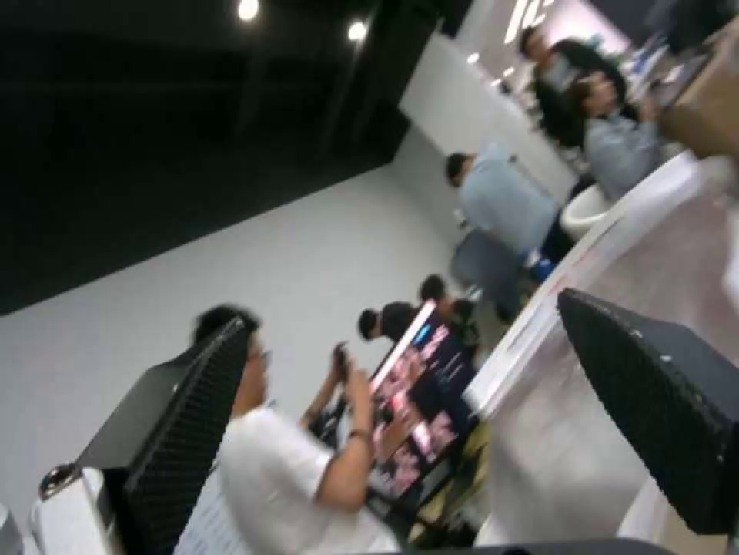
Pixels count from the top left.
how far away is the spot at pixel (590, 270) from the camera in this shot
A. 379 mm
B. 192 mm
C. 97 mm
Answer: A. 379 mm
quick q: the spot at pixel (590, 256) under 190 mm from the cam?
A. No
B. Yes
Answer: A. No
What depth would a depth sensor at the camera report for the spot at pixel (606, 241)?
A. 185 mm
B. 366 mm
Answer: B. 366 mm
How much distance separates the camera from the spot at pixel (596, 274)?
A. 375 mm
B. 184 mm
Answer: A. 375 mm
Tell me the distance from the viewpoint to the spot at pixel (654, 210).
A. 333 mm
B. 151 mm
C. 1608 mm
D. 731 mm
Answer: A. 333 mm
